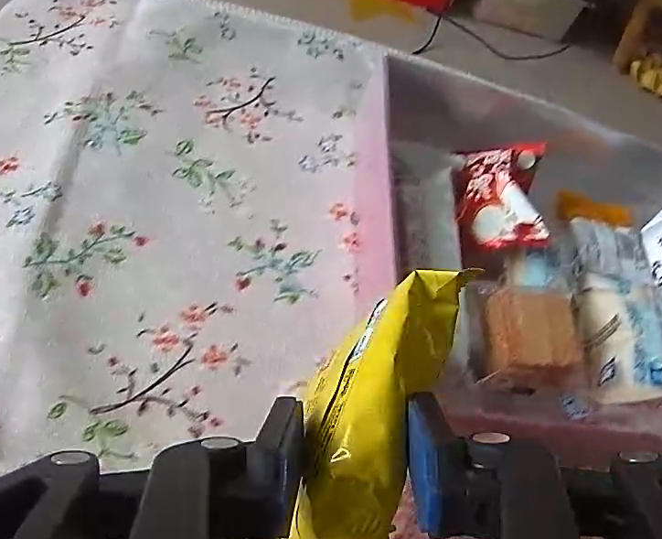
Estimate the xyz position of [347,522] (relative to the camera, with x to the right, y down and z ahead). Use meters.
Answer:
(0.003, 0.046, 0.118)

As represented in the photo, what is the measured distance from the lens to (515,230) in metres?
0.24

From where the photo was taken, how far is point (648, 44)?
37.34 inches

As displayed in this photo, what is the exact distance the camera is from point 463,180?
0.26m

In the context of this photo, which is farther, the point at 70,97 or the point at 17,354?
the point at 70,97

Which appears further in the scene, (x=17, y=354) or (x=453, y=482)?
(x=17, y=354)

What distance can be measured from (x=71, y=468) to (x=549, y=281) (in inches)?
7.64

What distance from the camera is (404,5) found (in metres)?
0.86

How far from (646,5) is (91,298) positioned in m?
0.91

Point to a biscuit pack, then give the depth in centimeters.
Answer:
(527,332), 20.9 centimeters

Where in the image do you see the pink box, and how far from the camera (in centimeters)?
(595, 425), 18.9 centimeters

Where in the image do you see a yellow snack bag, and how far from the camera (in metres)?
[367, 410], 0.124 metres

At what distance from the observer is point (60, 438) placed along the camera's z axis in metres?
0.17

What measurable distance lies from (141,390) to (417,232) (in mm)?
103

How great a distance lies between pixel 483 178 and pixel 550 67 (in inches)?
28.35

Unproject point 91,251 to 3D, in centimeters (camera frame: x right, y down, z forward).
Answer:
(-7.8, -0.6, 21.2)

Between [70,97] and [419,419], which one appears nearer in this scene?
[419,419]

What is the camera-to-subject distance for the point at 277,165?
10.22 inches

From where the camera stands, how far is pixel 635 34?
0.89 metres

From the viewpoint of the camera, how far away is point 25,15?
268mm
